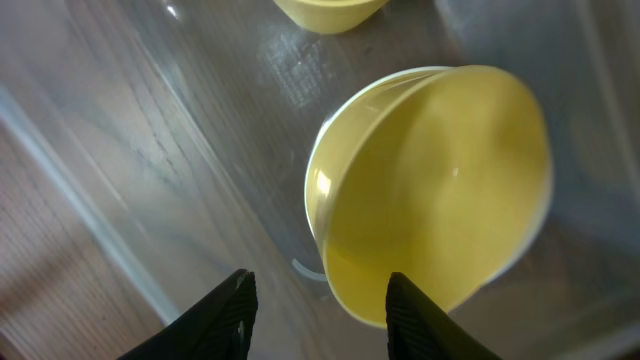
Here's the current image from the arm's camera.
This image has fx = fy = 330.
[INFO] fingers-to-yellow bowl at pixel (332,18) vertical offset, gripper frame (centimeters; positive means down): -7.7
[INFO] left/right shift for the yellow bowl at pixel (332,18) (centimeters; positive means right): 0.8
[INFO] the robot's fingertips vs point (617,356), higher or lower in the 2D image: higher
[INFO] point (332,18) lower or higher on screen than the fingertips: higher
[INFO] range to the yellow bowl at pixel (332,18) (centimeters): 17.8
